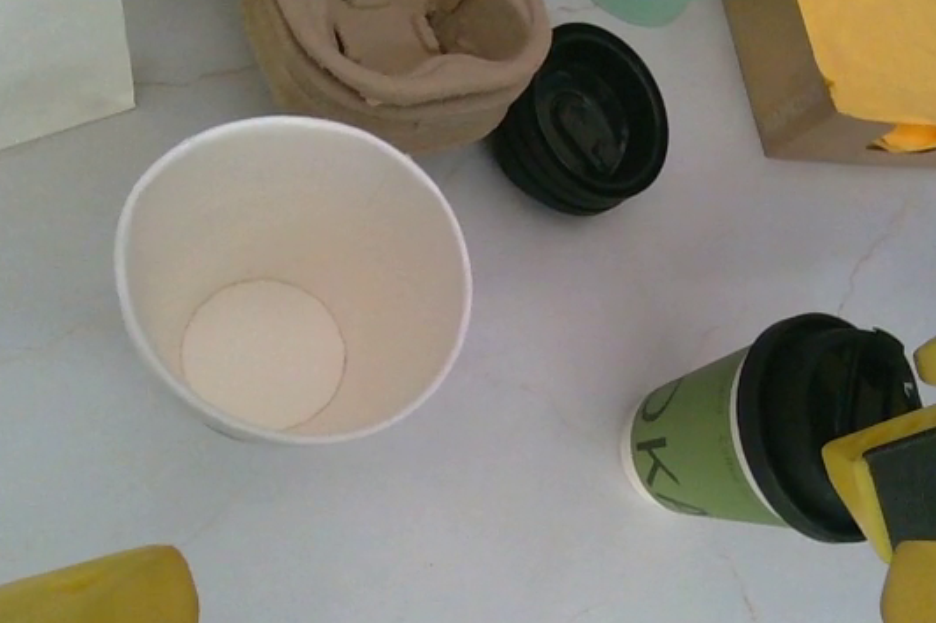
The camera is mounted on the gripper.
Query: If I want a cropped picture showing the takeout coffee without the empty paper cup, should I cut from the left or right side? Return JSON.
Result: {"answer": "left"}
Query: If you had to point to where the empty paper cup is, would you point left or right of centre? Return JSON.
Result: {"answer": "left"}
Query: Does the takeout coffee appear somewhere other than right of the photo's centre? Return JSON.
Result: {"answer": "no"}
